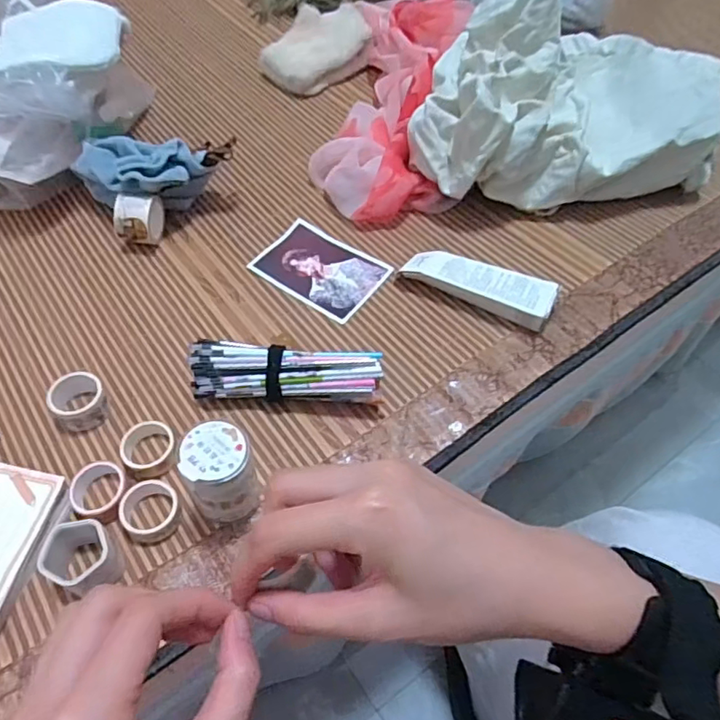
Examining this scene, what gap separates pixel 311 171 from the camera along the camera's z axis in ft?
1.811

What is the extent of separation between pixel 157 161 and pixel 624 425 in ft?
2.671

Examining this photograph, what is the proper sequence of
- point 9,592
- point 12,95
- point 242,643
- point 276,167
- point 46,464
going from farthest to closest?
point 276,167, point 12,95, point 46,464, point 9,592, point 242,643

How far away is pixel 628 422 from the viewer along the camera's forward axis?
0.944 metres

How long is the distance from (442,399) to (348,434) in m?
0.075

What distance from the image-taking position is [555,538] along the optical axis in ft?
0.800

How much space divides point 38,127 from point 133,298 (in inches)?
7.66

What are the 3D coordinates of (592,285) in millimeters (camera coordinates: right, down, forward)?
(192, -61, 477)

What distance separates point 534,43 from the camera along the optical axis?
492 mm

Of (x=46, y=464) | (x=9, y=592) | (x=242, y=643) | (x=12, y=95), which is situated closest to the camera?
(x=242, y=643)

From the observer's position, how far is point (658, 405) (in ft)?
3.200

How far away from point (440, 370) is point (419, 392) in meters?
0.026

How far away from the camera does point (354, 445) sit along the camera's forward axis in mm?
389

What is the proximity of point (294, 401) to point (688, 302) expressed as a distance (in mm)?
568

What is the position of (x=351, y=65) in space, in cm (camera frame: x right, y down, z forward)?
(-1.1, -33.6, 65.5)

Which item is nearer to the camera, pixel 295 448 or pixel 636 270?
pixel 295 448

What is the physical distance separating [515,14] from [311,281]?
0.907ft

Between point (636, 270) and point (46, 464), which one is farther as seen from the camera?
point (636, 270)

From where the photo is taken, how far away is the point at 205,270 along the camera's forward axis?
48.9 centimetres

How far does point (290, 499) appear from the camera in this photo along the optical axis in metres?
0.241

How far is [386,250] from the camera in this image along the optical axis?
51.0 cm

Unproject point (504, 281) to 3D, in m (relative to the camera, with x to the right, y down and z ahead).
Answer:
(0.113, -0.061, 0.449)

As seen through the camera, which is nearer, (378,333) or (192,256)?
(378,333)
